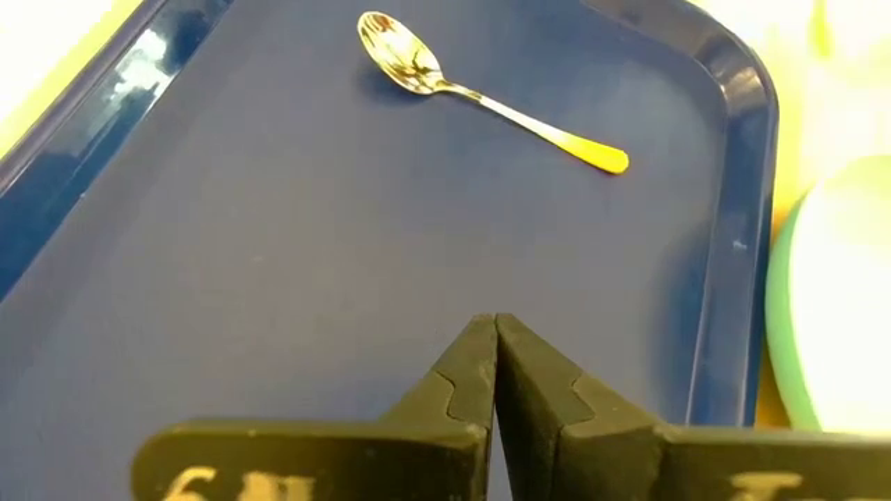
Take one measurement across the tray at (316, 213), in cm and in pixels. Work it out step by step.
True size ≈ 34.7 cm
Edge pixels: (42, 249), (765, 249)
Apparent size = 765 - 42 = 723 px
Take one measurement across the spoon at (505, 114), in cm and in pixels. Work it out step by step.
True size ≈ 14.5 cm
Edge pixels: (357, 29), (587, 162)
Apparent size = √((587 - 357)² + (162 - 29)²) = 266 px
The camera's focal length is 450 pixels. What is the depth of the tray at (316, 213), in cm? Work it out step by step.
Depth = focal length · true size / apparent size = 450 · 34.7 / 723 = 21.6 cm
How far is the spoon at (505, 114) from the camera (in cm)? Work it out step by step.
Depth = focal length · true size / apparent size = 450 · 14.5 / 266 = 24.5 cm
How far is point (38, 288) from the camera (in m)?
0.182
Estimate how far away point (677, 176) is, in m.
0.275
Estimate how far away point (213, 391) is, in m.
0.186
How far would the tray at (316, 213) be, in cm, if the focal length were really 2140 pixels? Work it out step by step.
Depth = focal length · true size / apparent size = 2140 · 34.7 / 723 = 102.7 cm
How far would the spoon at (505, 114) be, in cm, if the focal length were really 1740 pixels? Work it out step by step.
Depth = focal length · true size / apparent size = 1740 · 14.5 / 266 = 94.8 cm
